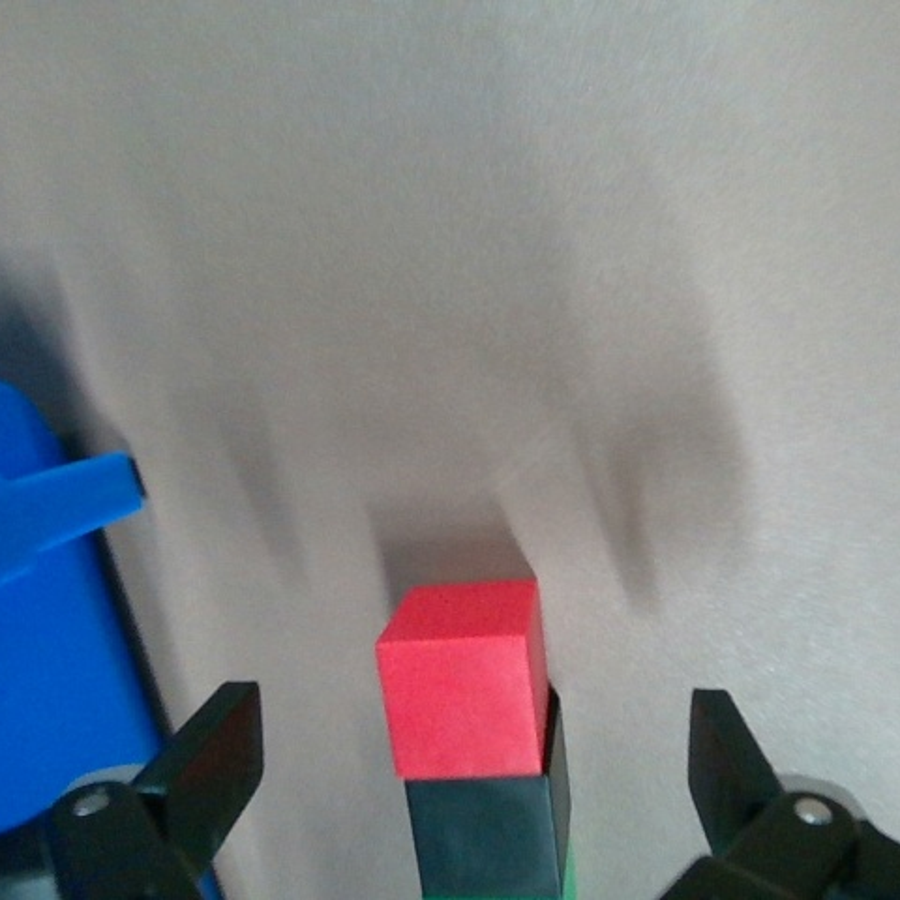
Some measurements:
> Going by the picture from the wrist, should the gripper shift up or shift down to point at the red cube seen at (462, 675)? Tell me briefly.
The gripper should go up.
> Going by the picture from the wrist, should the gripper shift up or shift down to point at the black cube seen at (480, 833)? Tell me briefly.
The gripper should go down.
> Give me the side offset to the black cube seen at (480, 833), measured from the fingertips. Tell me briefly.
About 0.1 centimetres right.
> How much lateral travel brings the tool tip in line with the red cube seen at (462, 675)? Tell me briefly.
It comes to 0.3 centimetres left.
